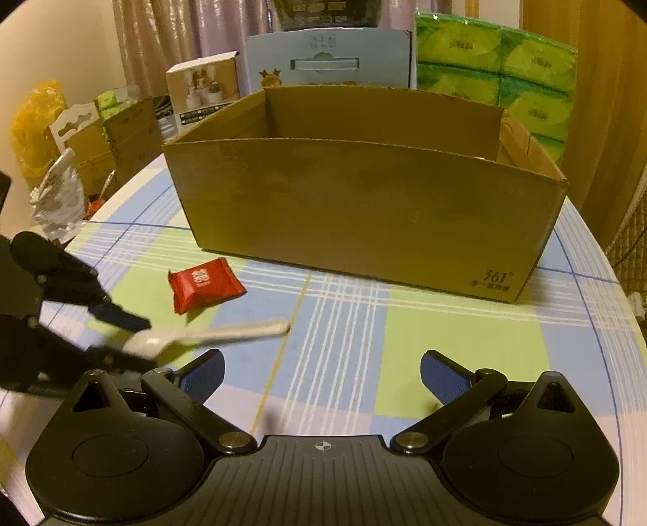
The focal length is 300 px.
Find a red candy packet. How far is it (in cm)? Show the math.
Position in the image: (210, 283)
Edges: (200, 264), (211, 305)
Apparent size = sqrt((211 - 200)**2 + (305 - 264)**2) = 42 px
Actual size ~ 3.8 cm
Depth = focal length * actual size / apparent size = 300 * 3.8 / 42 = 27.1 cm
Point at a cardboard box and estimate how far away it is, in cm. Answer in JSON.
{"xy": [432, 190], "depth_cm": 18.8}
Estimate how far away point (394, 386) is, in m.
0.198
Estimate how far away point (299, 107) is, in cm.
37.0
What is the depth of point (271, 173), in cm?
21.8
